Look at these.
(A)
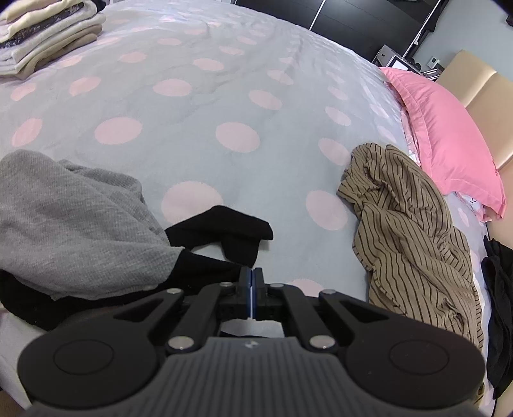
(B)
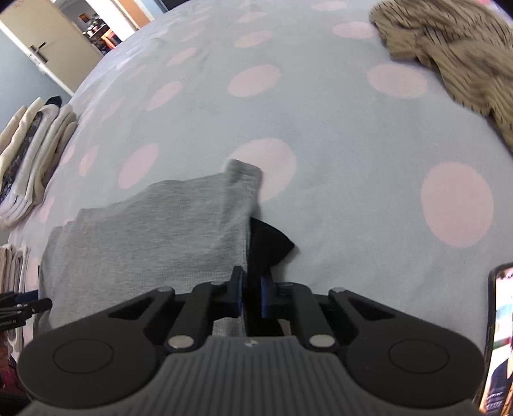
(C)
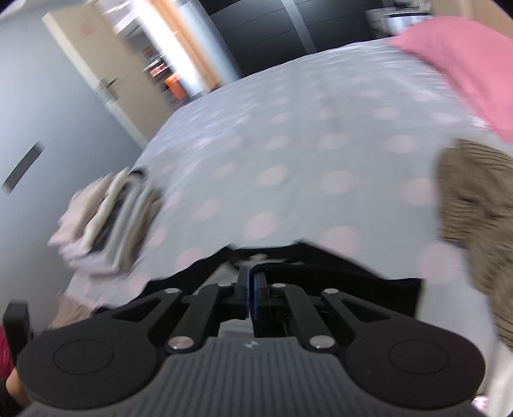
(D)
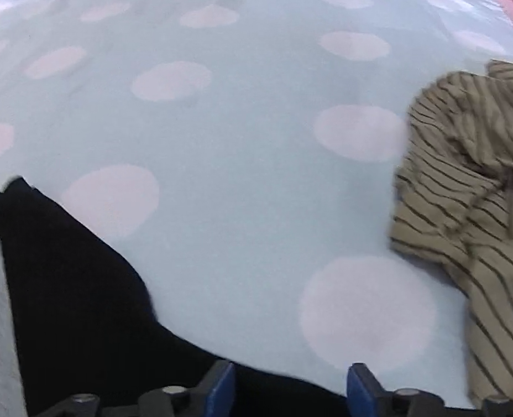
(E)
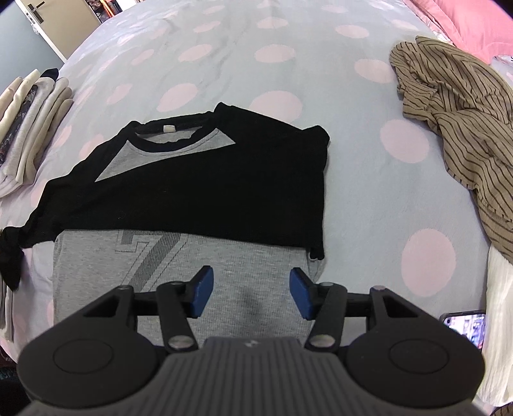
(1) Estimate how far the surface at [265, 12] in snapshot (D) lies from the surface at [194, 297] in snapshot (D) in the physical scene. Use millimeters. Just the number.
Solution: 378
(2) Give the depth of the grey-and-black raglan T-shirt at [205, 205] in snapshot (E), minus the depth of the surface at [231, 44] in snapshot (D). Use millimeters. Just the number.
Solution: -145
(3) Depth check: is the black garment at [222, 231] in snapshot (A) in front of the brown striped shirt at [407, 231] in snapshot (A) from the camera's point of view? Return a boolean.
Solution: true
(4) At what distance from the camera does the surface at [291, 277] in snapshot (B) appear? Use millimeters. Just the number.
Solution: 145
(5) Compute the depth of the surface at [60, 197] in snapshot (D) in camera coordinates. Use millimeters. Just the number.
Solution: 266
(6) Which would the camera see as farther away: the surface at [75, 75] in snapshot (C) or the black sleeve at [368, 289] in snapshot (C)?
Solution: surface at [75, 75] in snapshot (C)
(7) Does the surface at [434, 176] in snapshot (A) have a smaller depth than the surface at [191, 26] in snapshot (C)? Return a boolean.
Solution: true
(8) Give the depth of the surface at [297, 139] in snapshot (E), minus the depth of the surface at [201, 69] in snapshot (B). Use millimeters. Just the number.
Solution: -54
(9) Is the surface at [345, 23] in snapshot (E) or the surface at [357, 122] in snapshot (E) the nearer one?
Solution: surface at [357, 122] in snapshot (E)
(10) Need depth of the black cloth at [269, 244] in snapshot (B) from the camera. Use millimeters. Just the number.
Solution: 143
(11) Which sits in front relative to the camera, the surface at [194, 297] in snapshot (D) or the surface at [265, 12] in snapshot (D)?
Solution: surface at [194, 297] in snapshot (D)
